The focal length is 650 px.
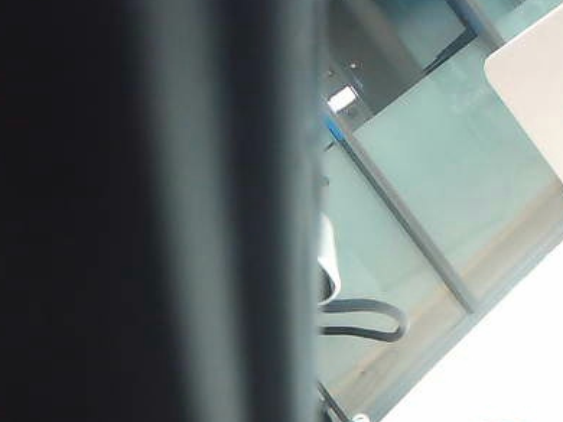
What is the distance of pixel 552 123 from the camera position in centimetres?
92.3

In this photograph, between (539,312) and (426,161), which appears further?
(426,161)

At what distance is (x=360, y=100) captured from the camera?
3.801 m

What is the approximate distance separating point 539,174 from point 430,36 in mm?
1044

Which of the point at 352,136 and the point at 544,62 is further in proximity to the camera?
the point at 352,136

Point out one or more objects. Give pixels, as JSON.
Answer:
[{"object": "phone", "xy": [57, 237]}]

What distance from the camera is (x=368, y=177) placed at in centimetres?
376.7

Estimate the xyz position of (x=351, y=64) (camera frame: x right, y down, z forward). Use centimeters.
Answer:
(40.7, -85.2, 380.3)

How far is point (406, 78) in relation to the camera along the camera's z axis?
3.815 metres

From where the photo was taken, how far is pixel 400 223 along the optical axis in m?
3.788

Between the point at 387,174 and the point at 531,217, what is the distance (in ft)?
3.001

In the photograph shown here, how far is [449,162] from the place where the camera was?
3810 millimetres

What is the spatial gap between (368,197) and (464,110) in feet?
2.531

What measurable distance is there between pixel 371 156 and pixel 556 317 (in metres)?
2.963

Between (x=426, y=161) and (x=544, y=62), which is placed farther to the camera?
(x=426, y=161)

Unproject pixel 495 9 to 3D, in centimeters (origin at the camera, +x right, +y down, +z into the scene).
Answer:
(126.9, -119.4, 382.4)

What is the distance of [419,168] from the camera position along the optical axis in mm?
3800

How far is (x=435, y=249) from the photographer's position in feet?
12.400
